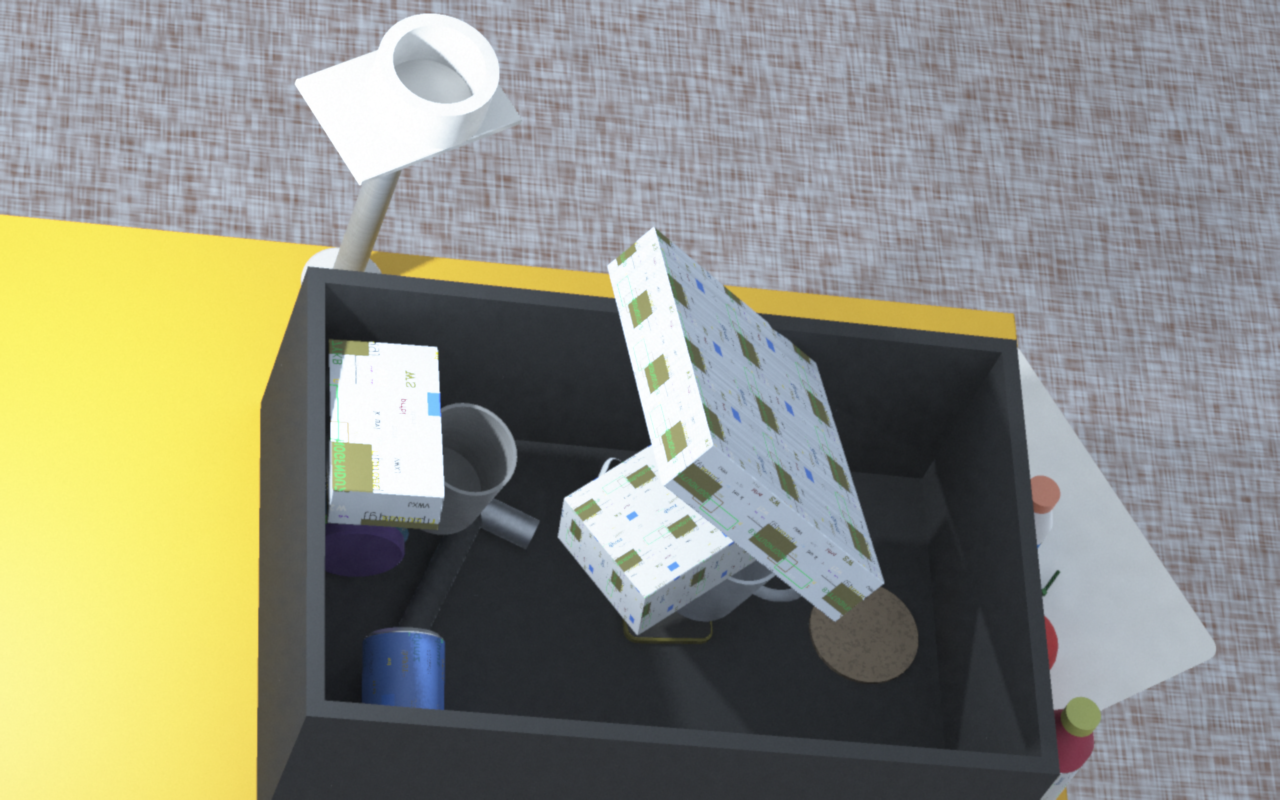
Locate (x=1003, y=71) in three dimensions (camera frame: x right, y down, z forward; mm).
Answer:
(430, -389, 4827)

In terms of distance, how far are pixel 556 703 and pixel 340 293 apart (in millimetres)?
389

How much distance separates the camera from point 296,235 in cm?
445.8

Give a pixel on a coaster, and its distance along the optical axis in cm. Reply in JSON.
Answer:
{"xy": [867, 639], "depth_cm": 347.2}

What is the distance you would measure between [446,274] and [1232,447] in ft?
4.505

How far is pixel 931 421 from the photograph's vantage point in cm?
348.9

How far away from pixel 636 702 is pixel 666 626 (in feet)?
0.245

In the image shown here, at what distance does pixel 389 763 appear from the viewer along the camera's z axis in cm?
313.8

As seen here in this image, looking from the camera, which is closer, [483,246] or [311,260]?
[311,260]

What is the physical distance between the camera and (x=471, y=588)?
134.04 inches

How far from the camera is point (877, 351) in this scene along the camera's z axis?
11.109ft

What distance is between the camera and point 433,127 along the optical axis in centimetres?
324.1

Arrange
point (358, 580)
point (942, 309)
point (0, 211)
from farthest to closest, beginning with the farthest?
point (0, 211)
point (942, 309)
point (358, 580)

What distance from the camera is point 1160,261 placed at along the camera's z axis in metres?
4.743

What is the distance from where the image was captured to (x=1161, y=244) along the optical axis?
475.6cm

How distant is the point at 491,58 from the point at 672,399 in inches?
13.54

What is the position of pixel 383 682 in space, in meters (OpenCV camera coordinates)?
(-0.205, 0.225, 3.255)

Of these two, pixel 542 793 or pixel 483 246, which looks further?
pixel 483 246
